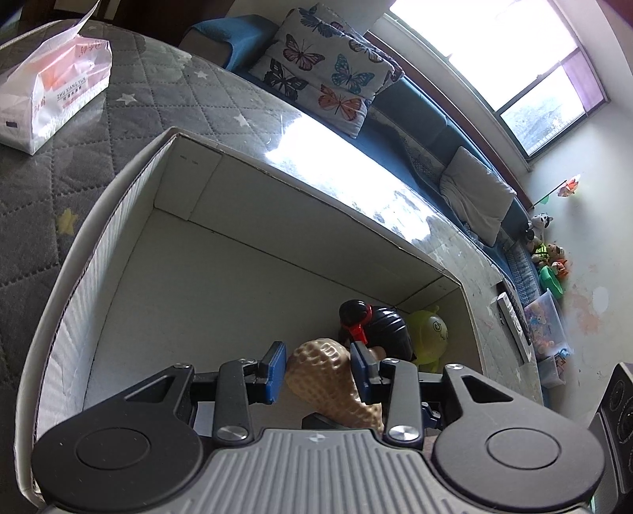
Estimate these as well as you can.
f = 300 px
Question: How far does point 479,237 lie from the point of view of this shot, in metres? Number only.
Answer: 1.72

Question: Say how far point 472,158 is from point 479,237. (Unit: metres) Number only.
Answer: 0.52

Question: Tell me how far into the scene point 552,285 sits, measured from the camera. (Unit: metres) Number only.
Answer: 1.59

Question: Compute the depth of point 472,158 in camera coordinates. (Unit: metres) Number only.
Answer: 1.59

Question: Work out how far point 382,388 is from the camera's viewpoint. (Unit: metres) Number only.
Answer: 0.10

Question: What is the true 3D distance from point 523,73 to point 307,247, in metres? Number only.
Answer: 2.98

Question: what depth is point 523,73 at
(Unit: metres) Number only.
Answer: 1.67

Question: Quick one: point 307,247 or point 350,280, which is farther out from the camera?
Answer: point 350,280

